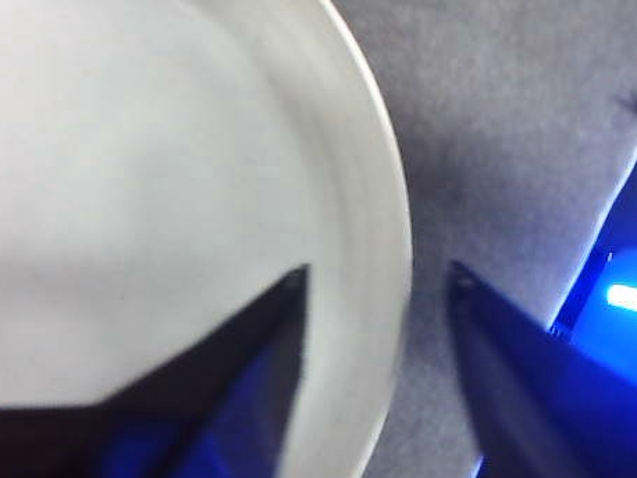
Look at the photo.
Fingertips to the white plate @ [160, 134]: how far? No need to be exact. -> 8 cm
